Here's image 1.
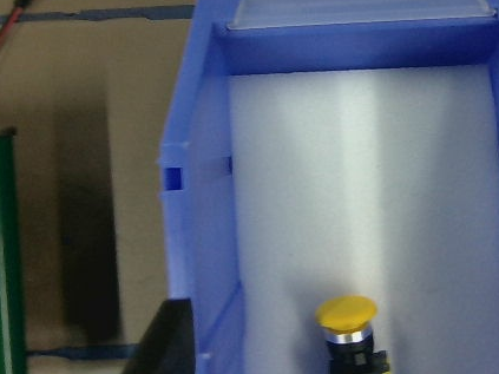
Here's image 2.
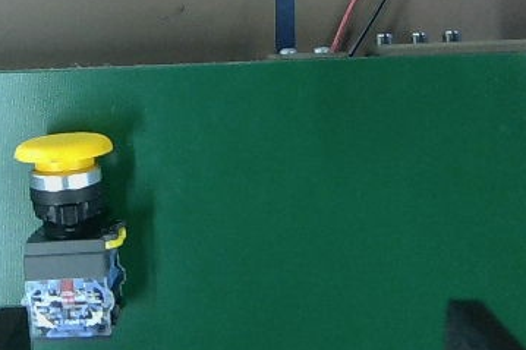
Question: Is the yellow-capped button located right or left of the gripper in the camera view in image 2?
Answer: left

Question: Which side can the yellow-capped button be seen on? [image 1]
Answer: right

